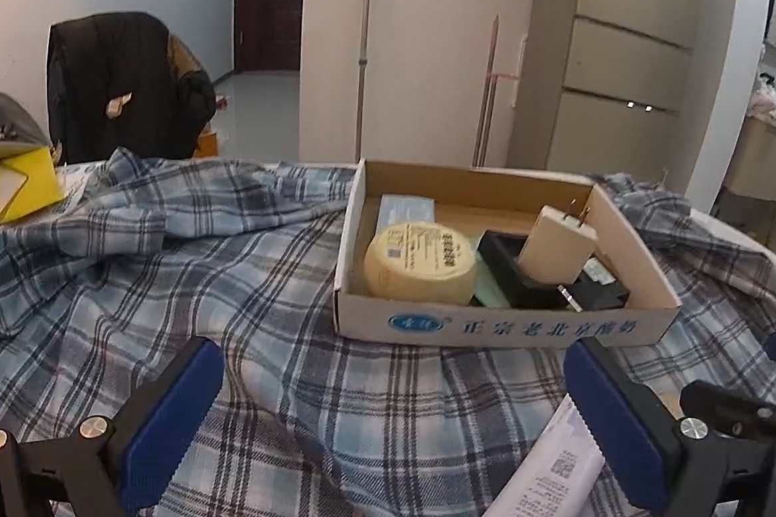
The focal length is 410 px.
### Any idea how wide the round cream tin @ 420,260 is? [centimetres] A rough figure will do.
It's about 7 centimetres across.

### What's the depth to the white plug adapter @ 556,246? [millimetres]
The white plug adapter @ 556,246 sits about 275 millimetres away.

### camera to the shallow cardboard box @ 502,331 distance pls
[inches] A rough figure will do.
Its depth is about 9 inches.

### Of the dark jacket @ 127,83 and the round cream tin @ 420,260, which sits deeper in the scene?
I think the dark jacket.

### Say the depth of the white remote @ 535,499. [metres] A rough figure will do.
Approximately 0.15 metres.

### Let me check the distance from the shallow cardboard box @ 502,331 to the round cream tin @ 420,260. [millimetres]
Best guess: 68 millimetres.

